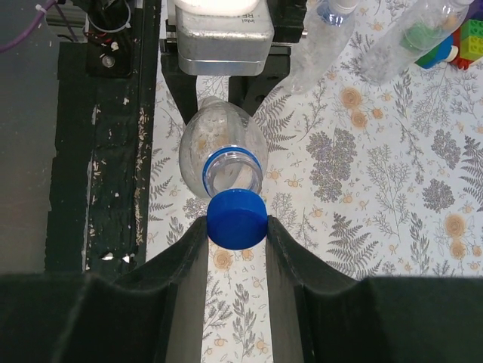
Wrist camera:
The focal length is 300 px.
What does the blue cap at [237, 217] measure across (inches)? around 1.1 in
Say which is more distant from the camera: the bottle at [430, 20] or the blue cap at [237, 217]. the bottle
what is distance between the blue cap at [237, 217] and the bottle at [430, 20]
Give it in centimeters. around 41.7 cm
